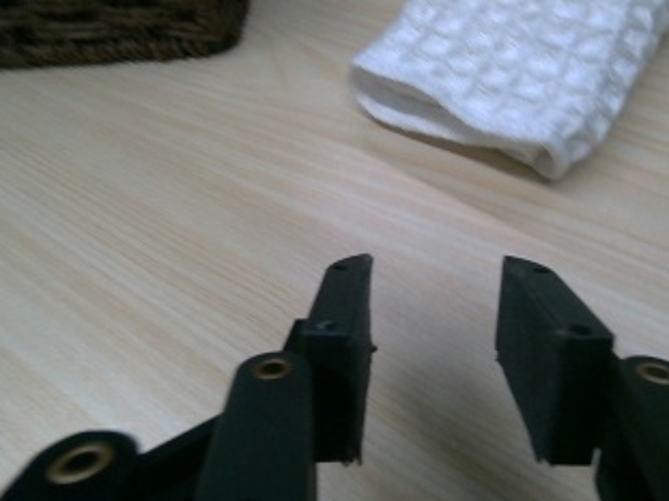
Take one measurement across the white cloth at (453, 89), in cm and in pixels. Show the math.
Real size ≈ 8.9 cm
Edge pixels: (353, 89), (629, 89)
Size in pixels = 629 - 353 = 276 px
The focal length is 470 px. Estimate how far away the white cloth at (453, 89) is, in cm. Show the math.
Distance from the camera = focal length · real size / size in pixels = 470 · 8.9 / 276 = 15.2 cm
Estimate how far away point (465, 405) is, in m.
0.12
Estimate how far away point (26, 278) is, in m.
0.14
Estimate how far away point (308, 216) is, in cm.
15.1
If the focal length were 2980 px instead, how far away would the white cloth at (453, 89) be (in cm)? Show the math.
Distance from the camera = focal length · real size / size in pixels = 2980 · 8.9 / 276 = 96.1 cm
